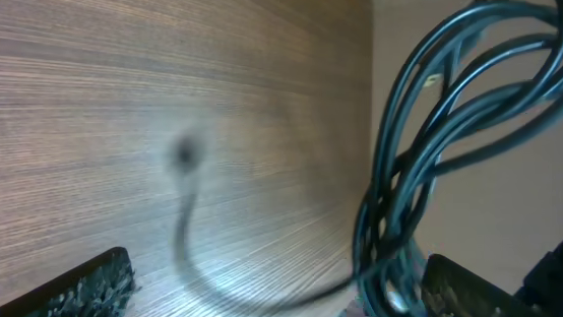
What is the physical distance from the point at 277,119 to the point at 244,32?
0.153 metres

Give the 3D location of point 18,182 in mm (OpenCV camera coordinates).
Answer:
(-224, 20, 280)

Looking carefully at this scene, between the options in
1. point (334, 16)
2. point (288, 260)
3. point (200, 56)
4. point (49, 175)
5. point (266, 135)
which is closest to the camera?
point (49, 175)

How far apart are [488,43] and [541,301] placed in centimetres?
66.2

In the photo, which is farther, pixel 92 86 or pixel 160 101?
pixel 160 101

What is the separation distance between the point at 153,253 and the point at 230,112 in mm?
210

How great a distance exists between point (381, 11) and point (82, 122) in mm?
763

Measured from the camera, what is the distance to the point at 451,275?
0.269ft

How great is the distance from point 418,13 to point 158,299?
800mm

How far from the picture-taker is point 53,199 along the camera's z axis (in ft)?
0.990

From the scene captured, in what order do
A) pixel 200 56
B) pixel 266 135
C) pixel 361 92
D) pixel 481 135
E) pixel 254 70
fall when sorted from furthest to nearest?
pixel 361 92 → pixel 481 135 → pixel 266 135 → pixel 254 70 → pixel 200 56

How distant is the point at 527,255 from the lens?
720 millimetres

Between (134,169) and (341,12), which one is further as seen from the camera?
(341,12)

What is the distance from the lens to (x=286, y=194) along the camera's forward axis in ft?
1.963

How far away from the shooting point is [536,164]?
2.249 feet

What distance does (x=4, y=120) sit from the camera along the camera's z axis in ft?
0.880

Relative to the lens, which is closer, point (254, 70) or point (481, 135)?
point (254, 70)

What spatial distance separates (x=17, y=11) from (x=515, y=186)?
34.44 inches

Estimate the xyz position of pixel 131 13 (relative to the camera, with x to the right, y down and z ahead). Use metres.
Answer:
(-0.159, -0.154, 0.344)

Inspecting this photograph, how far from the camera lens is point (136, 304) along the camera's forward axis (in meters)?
0.379

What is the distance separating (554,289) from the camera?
199 mm

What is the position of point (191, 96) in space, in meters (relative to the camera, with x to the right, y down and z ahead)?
(-0.114, -0.079, 0.415)

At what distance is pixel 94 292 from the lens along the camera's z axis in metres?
0.077
